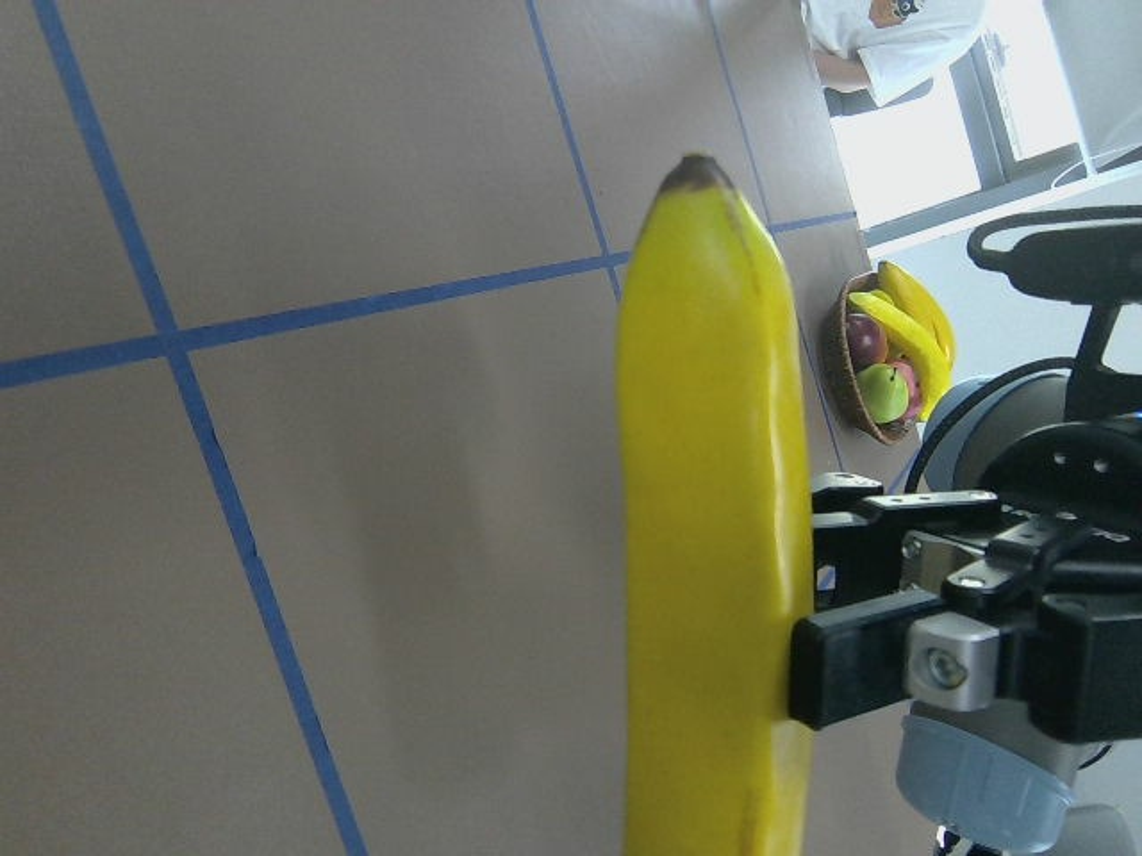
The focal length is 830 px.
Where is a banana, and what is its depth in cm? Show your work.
Pixel: (707, 373)
Opposite edges: (627, 507), (809, 504)
Size in the image = √((809 - 627)² + (507 - 504)²) = 182 px
Real size ≈ 3.6 cm
Distance = focal length × real size / size in the image = 830 × 3.6 / 182 = 16.4 cm
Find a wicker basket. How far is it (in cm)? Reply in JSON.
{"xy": [834, 343], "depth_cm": 105.5}
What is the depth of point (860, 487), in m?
0.242
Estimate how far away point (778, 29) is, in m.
1.179
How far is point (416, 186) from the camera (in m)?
0.521
